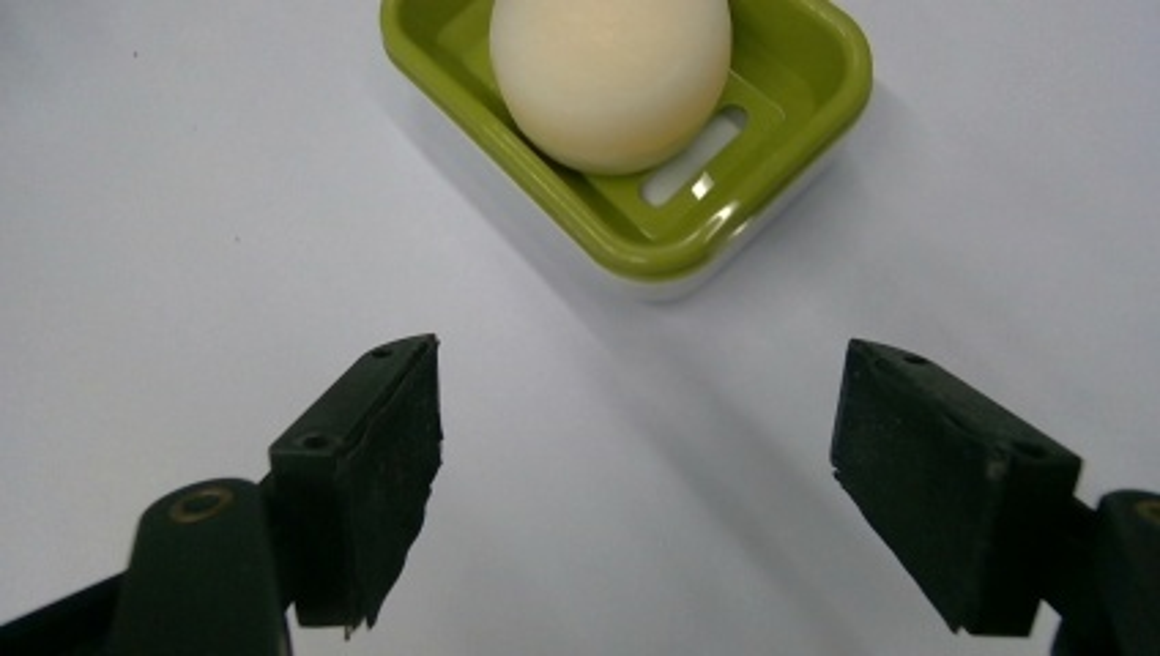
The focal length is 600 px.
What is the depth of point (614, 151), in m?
0.158
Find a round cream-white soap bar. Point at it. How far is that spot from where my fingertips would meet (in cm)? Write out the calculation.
Where the fingertips would meet: pixel (626, 362), depth ≈ 11.2 cm
Round cream-white soap bar: pixel (611, 66), depth ≈ 15.0 cm
Forward = object depth − fingertip depth = 15.0 − 11.2 = 3.8 cm
Right of the fingertips ≈ -0.1 cm
Down from the fingertips ≈ -7.2 cm
Straight-line distance = √(forward² + right² + down²) = √(3.8² + (-0.1)² + (-7.2)²) = 8.1 cm
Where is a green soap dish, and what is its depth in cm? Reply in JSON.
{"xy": [794, 97], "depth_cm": 17.5}
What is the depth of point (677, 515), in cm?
16.7
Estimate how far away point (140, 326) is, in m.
0.207
